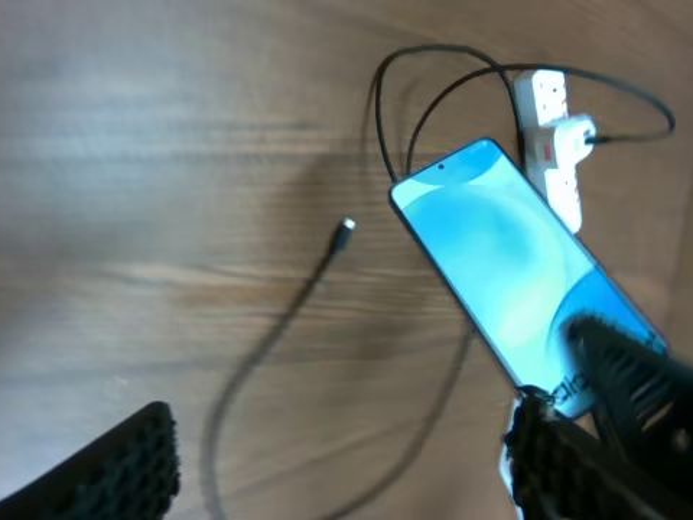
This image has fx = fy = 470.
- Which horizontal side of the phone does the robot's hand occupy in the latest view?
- Left.
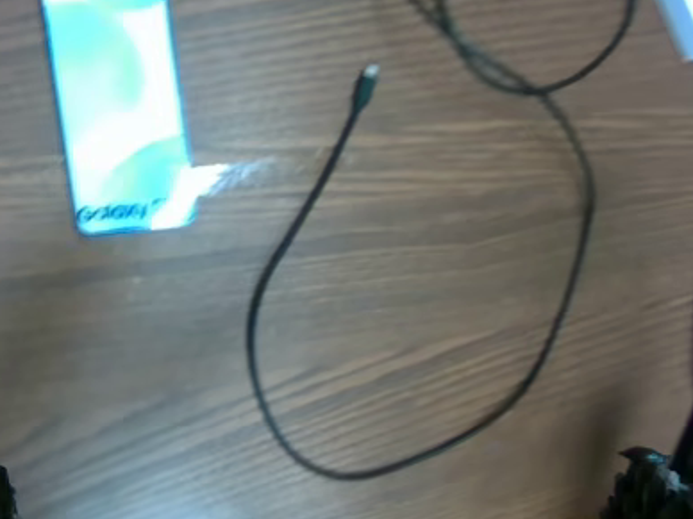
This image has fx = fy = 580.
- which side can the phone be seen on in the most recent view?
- Left.
